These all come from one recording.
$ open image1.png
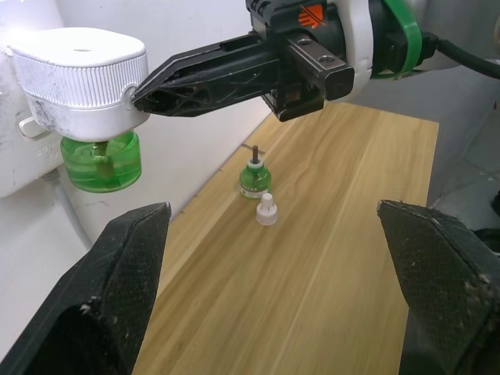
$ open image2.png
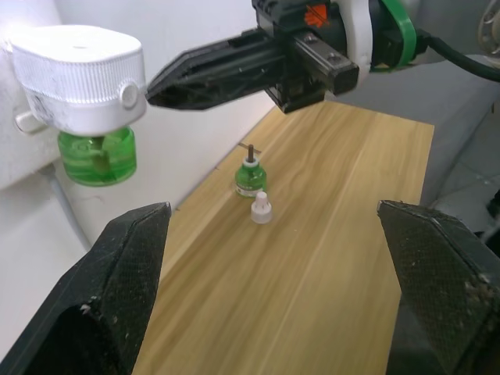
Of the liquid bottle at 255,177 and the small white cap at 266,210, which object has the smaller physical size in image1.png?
the small white cap

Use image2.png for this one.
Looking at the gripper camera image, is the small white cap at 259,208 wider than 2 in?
no

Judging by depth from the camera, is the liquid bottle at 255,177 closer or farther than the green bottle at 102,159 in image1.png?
farther

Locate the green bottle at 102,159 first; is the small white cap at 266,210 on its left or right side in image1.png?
right

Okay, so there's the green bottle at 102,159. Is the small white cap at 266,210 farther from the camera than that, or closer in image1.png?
farther

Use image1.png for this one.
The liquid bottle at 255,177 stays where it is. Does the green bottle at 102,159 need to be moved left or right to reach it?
right

